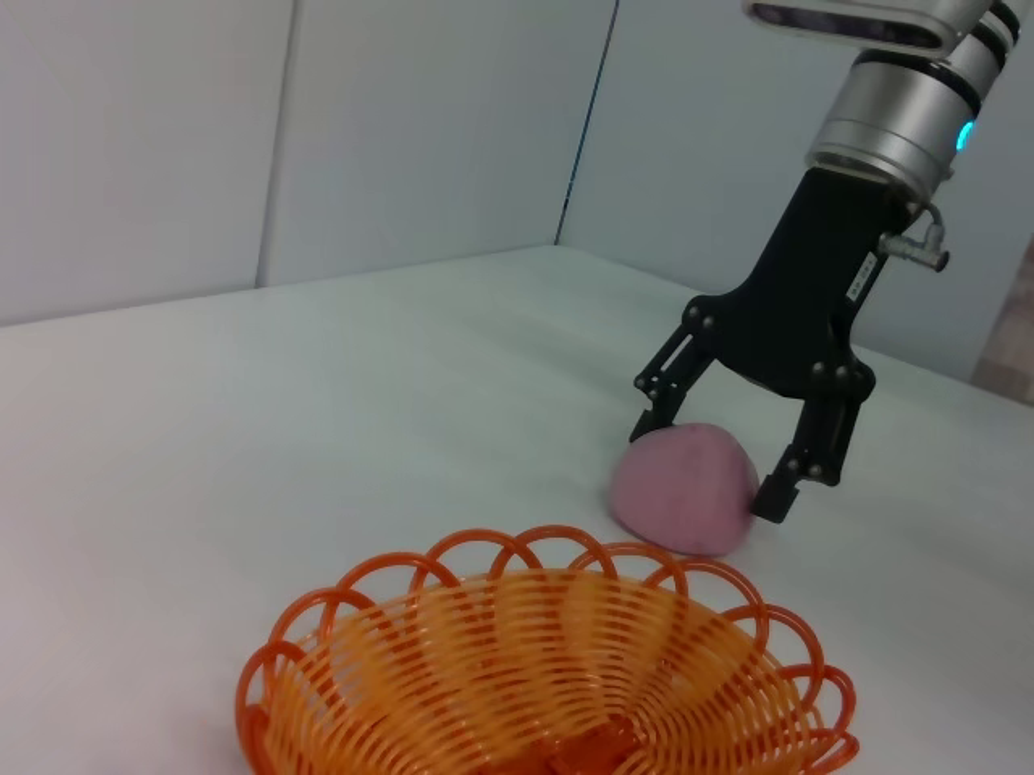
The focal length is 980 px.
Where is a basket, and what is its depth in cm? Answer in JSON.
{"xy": [522, 669], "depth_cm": 29.5}
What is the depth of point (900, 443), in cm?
59.8
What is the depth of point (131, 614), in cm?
29.8
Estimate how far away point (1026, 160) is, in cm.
72.2
